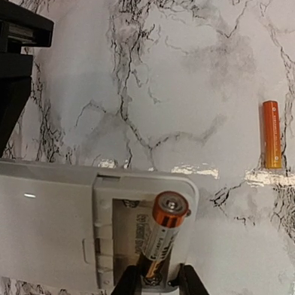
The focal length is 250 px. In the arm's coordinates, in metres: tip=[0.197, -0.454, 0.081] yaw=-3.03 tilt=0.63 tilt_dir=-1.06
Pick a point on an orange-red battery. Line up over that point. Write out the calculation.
Orange-red battery: at (271, 135)
Going straight down, the gripper lands at: (160, 276)
Gap right in the picture ~ 0.057 m
Gap up in the picture ~ 0.065 m
Picture right, in the arm's axes = (cos(yaw), sin(yaw)) = (cos(-3.03), sin(-3.03)) = (-0.994, -0.111)
Picture up, in the arm's axes = (-sin(yaw), cos(yaw)) = (0.111, -0.994)
Move = gap right * picture right + gap up * picture up = 0.057 * (-0.994, -0.111) + 0.065 * (0.111, -0.994) = (-0.049, -0.071) m
Goal = tip + move = (0.197, -0.454) + (-0.049, -0.071) = (0.148, -0.525) m
Length of the move = sqrt((-0.049)**2 + (-0.071)**2) = 0.086 m
Lined up before moving (within 0.02 m)? 0.086 >= 0.02, so no
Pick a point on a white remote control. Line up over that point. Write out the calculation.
White remote control: at (33, 221)
Going straight down, the gripper lands at: (160, 276)
Gap right in the picture ~ -0.037 m
Gap up in the picture ~ 0.024 m
Picture right, in the arm's axes = (cos(yaw), sin(yaw)) = (cos(-3.03), sin(-3.03)) = (-0.994, -0.111)
Picture up, in the arm's axes = (-sin(yaw), cos(yaw)) = (0.111, -0.994)
Move = gap right * picture right + gap up * picture up = -0.037 * (-0.994, -0.111) + 0.024 * (0.111, -0.994) = (0.039, -0.020) m
Goal = tip + move = (0.197, -0.454) + (0.039, -0.020) = (0.236, -0.474) m
Length of the move = sqrt(0.039**2 + (-0.020)**2) = 0.044 m
Lined up before moving (within 0.02 m)? 0.044 >= 0.02, so no
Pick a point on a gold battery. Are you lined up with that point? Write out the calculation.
Gold battery: at (161, 230)
Going straight down, the gripper lands at: (160, 276)
Gap right in the picture ~ 0.008 m
Gap up in the picture ~ 0.023 m
Picture right, in the arm's axes = (cos(yaw), sin(yaw)) = (cos(-3.03), sin(-3.03)) = (-0.994, -0.111)
Picture up, in the arm's axes = (-sin(yaw), cos(yaw)) = (0.111, -0.994)
Move = gap right * picture right + gap up * picture up = 0.008 * (-0.994, -0.111) + 0.023 * (0.111, -0.994) = (-0.005, -0.024) m
Goal = tip + move = (0.197, -0.454) + (-0.005, -0.024) = (0.192, -0.478) m
Length of the move = sqrt((-0.005)**2 + (-0.024)**2) = 0.025 m
Lined up (within 0.02 m)? 0.025 >= 0.02, so no
